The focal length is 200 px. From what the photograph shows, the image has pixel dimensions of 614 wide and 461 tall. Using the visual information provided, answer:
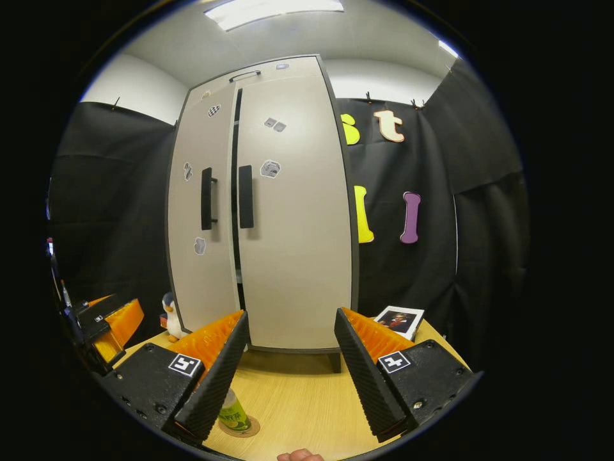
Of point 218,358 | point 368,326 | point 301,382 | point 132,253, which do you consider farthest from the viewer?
point 132,253

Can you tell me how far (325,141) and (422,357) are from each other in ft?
1.268

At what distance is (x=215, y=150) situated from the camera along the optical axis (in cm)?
34.4

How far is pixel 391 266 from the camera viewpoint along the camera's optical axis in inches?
32.69

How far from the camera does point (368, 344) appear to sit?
89 mm

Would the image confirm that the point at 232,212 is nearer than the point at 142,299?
Yes

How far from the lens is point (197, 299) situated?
1.175 feet

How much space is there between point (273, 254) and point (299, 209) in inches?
3.99

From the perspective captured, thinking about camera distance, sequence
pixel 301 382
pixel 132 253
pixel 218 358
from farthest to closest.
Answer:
1. pixel 132 253
2. pixel 301 382
3. pixel 218 358

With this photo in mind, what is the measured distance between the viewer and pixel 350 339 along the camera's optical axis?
3.98 inches

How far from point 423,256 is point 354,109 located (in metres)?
0.934

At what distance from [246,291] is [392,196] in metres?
0.768

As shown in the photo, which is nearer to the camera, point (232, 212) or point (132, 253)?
point (232, 212)

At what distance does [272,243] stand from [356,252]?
0.491ft

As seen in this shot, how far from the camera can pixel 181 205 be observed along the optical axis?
372 millimetres

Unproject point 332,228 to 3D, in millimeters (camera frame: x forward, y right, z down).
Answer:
(336, 44, -4)

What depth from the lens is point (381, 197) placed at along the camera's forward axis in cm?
82.4

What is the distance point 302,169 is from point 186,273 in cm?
35.7

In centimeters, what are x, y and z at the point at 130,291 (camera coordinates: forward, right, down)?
(52.4, -78.0, 29.0)

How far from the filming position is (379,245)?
32.77 inches

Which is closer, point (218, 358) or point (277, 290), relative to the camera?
point (218, 358)

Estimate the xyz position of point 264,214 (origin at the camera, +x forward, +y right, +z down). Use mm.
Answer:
(341, -75, -32)

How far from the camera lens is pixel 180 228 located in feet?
1.224
